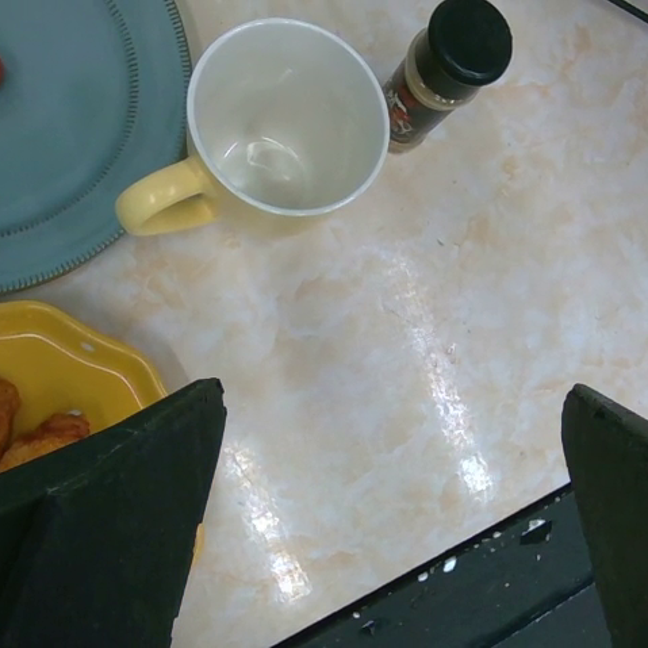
If the camera swivels sideways, in which direction, right or left, is the black-lidded spice jar lost before it is ever centred?
(A) left
(B) right
Answer:
A
Starting at the middle of the photo, does the path to the black-lidded spice jar head away from or towards the right border?
(A) away from
(B) towards
Answer:
B
